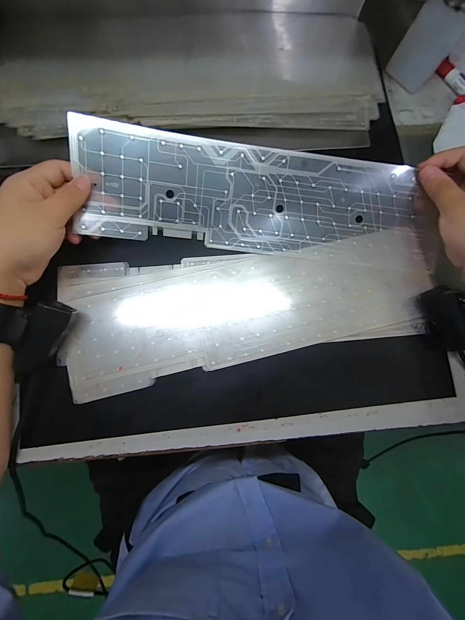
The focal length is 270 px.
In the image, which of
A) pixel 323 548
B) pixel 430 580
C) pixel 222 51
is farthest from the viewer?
pixel 430 580

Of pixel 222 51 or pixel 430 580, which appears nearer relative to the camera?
pixel 222 51

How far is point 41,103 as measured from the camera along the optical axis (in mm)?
315

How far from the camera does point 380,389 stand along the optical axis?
0.315 m

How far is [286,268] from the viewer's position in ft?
1.043

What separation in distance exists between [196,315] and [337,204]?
8.10 inches

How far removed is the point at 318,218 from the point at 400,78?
0.253 meters

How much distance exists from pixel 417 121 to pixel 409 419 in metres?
0.389

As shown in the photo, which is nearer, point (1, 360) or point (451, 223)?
point (1, 360)

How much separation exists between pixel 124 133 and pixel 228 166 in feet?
0.362

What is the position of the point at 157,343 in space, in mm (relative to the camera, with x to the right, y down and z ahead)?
(-83, 37, 301)

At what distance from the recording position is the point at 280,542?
11.96 inches

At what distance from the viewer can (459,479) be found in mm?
1010

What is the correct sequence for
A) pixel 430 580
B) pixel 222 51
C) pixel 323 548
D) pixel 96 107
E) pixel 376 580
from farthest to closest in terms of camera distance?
pixel 430 580
pixel 222 51
pixel 96 107
pixel 323 548
pixel 376 580

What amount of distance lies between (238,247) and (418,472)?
1.303 m

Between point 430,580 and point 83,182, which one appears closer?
point 83,182

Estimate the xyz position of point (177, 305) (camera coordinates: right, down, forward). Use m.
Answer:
(-0.063, -0.005, 0.308)

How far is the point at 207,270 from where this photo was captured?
0.316 m

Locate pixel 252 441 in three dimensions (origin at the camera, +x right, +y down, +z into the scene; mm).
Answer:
(22, 141, 294)

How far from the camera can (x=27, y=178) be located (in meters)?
0.252

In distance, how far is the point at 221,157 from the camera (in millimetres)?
296

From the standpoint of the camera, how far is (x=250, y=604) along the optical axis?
0.224 meters

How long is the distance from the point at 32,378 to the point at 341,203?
384mm
